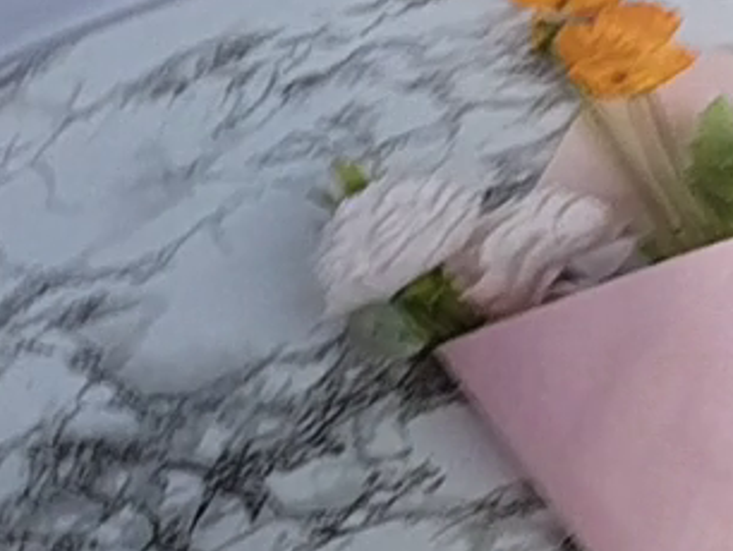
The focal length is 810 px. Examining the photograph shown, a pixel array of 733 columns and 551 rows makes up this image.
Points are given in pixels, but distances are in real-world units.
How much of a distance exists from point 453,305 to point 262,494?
0.11m

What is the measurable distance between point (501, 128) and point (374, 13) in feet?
0.39

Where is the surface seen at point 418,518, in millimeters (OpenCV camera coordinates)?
(19, 91, 295)

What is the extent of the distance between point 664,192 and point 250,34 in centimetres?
25.3

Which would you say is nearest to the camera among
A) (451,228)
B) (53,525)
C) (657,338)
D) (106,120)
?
(657,338)

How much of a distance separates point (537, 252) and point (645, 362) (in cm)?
7.2

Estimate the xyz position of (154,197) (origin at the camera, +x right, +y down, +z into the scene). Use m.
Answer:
(-0.107, -0.040, 0.400)

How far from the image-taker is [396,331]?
1.012 feet

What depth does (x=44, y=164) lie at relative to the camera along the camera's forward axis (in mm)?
427

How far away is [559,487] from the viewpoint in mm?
254

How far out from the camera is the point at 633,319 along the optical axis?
218 mm

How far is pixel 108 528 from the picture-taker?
30.9cm

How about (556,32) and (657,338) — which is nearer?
(657,338)

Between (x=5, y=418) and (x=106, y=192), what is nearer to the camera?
(x=5, y=418)

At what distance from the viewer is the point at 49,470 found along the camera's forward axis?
32.6 cm

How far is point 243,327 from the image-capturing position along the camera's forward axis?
1.151ft

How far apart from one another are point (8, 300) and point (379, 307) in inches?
7.92

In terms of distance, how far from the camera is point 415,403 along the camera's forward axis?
320 millimetres

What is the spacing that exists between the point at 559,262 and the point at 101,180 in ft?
0.83

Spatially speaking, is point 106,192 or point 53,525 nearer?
point 53,525

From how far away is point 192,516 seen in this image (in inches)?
12.08

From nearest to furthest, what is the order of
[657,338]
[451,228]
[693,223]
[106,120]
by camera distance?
[657,338], [451,228], [693,223], [106,120]

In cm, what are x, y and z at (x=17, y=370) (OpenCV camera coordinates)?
(-16.5, 4.2, 35.7)
